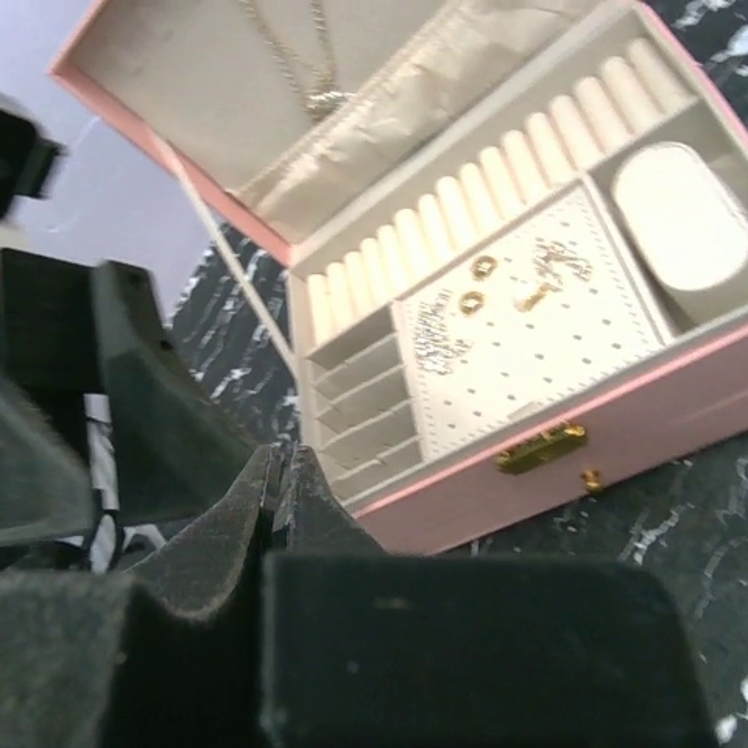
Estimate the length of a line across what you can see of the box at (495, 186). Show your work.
Physical size ~ 22.6 cm
Opposite edges: (289, 326), (687, 57)
Size in pixels = sqrt((687 - 289)**2 + (326 - 57)**2) = 480 px
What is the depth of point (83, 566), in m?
0.463
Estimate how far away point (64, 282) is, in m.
0.246
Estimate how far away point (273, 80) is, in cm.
35.2
